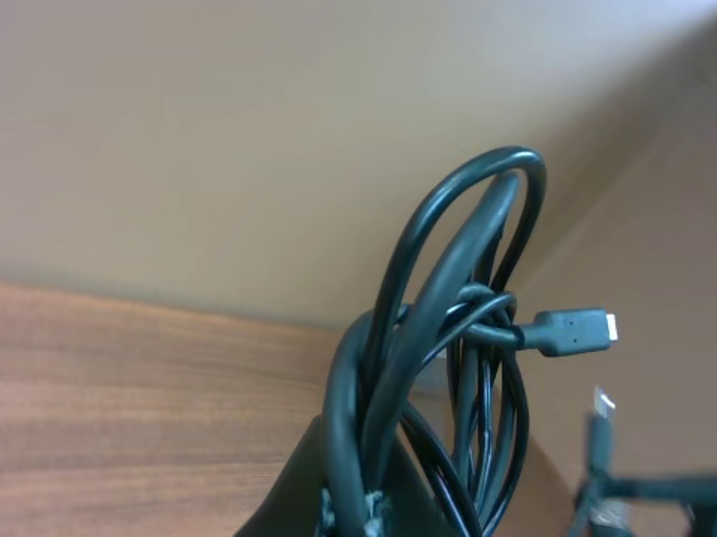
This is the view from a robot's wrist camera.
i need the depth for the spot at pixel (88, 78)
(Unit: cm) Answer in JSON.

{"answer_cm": 45.8}

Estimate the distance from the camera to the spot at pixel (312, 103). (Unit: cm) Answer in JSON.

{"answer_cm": 56.7}

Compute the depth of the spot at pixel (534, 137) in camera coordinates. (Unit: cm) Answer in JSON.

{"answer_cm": 74.9}

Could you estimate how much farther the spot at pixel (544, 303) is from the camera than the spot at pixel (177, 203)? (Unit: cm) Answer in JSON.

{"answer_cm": 36.4}

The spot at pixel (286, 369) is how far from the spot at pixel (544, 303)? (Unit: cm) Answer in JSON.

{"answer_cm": 53.6}

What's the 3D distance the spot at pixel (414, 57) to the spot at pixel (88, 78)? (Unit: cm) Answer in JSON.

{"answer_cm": 35.6}

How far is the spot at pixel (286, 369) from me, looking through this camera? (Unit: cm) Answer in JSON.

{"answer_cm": 68.0}

